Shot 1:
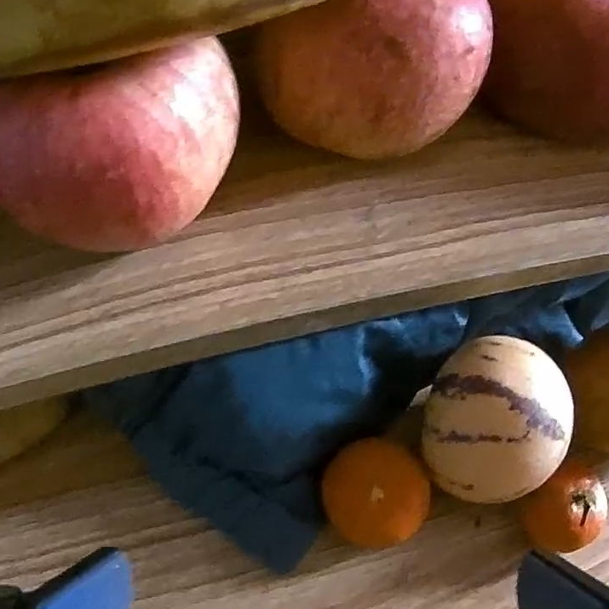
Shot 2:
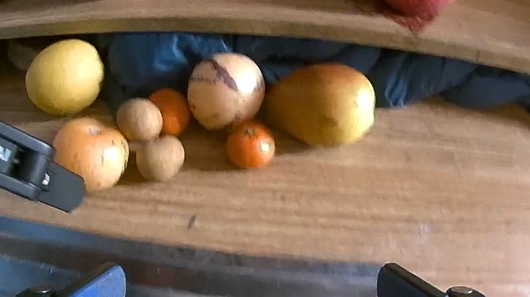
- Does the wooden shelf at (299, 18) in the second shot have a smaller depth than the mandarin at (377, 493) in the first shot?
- no
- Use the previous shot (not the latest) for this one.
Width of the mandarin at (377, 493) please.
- 32 millimetres
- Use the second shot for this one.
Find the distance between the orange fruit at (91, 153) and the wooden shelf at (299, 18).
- 149 millimetres
